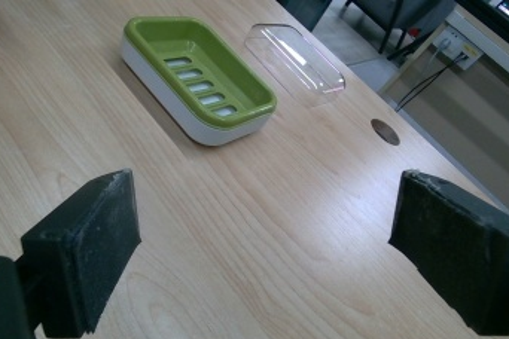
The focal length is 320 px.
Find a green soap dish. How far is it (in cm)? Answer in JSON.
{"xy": [219, 100], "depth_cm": 30.2}
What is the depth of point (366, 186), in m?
0.332
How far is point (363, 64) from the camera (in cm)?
203.7
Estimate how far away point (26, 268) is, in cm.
6.3
